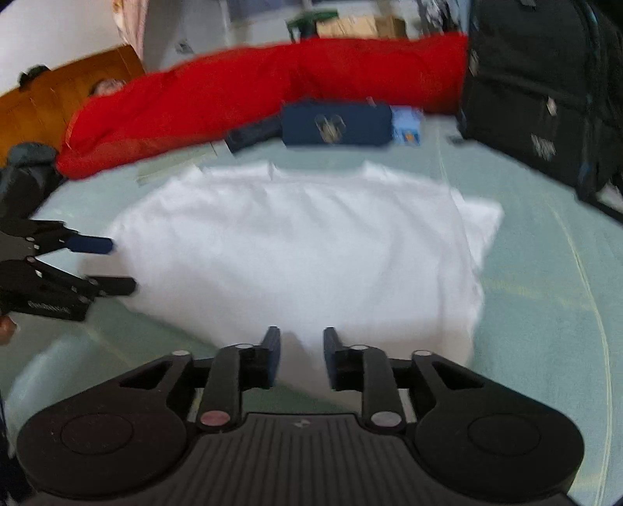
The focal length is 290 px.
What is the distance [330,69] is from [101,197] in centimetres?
56.7

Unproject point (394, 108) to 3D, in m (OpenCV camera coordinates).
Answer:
(0.195, -0.334, 0.520)

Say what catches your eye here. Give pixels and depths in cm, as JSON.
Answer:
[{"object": "pale green mat", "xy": [545, 272], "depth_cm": 18.9}]

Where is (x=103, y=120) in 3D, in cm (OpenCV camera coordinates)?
(-65.8, -49.1, 70.6)

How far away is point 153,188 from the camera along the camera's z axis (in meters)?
0.469

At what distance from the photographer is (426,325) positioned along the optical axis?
167mm

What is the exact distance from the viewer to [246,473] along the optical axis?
41 mm

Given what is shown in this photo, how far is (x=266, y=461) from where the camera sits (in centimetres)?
4.5

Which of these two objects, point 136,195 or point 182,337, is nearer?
point 182,337

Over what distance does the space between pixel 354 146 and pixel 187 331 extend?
0.387 metres

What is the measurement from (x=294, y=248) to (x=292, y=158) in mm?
253

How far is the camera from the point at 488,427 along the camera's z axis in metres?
0.046

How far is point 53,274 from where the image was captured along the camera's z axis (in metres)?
0.158

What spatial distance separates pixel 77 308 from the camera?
0.163m

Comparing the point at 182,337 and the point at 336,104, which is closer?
the point at 182,337

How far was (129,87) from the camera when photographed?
0.743m

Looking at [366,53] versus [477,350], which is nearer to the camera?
[477,350]

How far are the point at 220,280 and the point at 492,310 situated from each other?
214 millimetres
